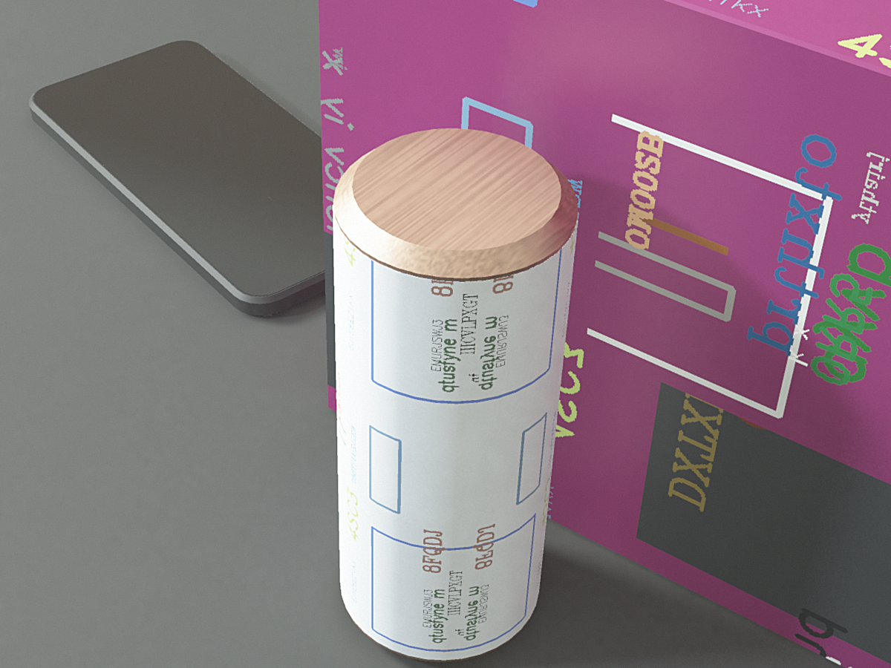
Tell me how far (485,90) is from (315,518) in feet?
0.456

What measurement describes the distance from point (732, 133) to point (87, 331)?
0.799ft

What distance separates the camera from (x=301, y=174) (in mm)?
562

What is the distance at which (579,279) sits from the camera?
0.394m

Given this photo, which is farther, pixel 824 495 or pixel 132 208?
pixel 132 208

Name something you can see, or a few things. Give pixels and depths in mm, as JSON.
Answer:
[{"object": "can", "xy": [448, 385], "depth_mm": 345}]

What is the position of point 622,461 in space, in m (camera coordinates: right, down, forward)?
(0.047, 0.034, 0.421)

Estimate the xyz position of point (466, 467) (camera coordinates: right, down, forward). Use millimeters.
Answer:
(5, 30, 362)

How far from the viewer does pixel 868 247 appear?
340mm

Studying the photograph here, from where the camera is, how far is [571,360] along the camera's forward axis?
41.1cm

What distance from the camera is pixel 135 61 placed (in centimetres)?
61.5

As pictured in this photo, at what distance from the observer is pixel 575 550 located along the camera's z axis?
17.46 inches

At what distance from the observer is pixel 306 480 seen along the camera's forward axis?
0.461 metres

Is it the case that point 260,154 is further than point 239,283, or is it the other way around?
point 260,154

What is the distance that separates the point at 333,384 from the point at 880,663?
17.4 centimetres

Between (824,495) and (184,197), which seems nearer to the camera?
(824,495)

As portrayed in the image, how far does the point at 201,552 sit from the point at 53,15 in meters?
0.304

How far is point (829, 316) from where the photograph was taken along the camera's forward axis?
1.167 feet
